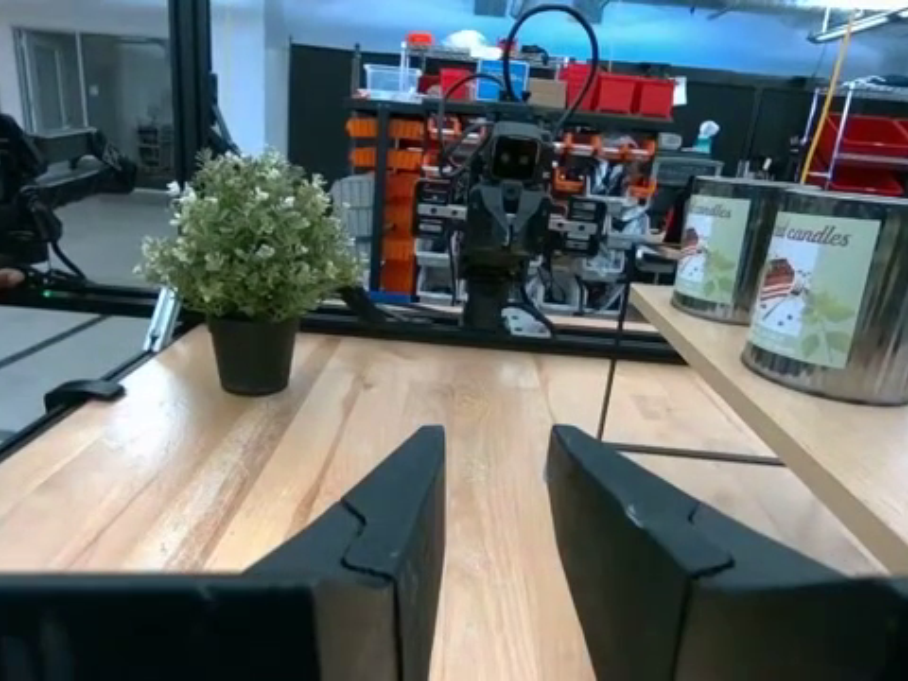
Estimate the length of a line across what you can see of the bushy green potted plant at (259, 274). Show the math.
Real span ≈ 13.0 cm
Edges: (174, 217), (310, 309)
Span in the image = √((310 - 174)² + (309 - 217)²) = 164 px
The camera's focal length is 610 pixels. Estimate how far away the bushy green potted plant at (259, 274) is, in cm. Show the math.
Depth = focal length · real span / span in the image = 610 · 13.0 / 164 = 48.4 cm
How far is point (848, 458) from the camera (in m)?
0.224
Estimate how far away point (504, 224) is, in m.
0.558
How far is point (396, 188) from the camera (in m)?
2.929
